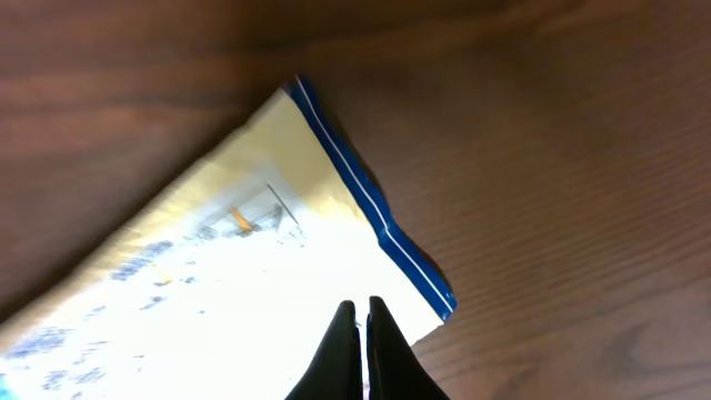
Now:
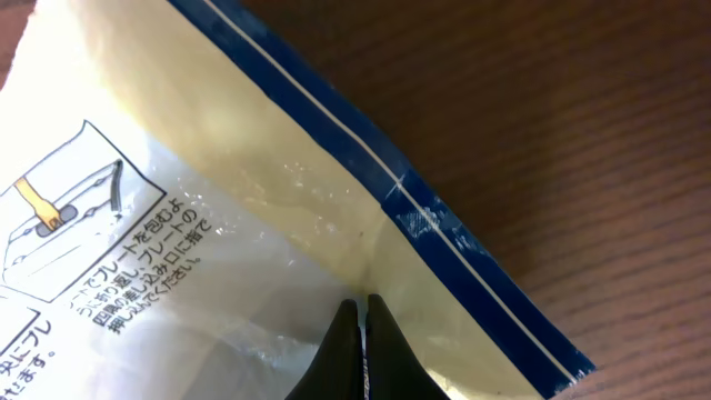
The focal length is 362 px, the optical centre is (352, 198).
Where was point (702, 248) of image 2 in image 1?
[474, 242]
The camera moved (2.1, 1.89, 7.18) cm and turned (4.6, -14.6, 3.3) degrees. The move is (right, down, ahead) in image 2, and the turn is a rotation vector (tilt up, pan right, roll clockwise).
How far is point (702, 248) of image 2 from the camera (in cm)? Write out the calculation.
Same point in image 1: (474, 242)
Lens distortion: small
With the camera's turn undone = (474, 242) rotated by (-4.6, 14.6, -3.3) degrees = (596, 269)
Parallax in x = 596 - 702 = -106 px
Pixels from centre = 596 - 352 = 244 px
Depth = (focal length × move right - pixels from centre × move ahead) / parallax = (362 × 2.1 - 244 × 7.18) / (-106) = (760.2 - 1751.92) / (-106) = -991.72 / (-106) = 9.4 cm
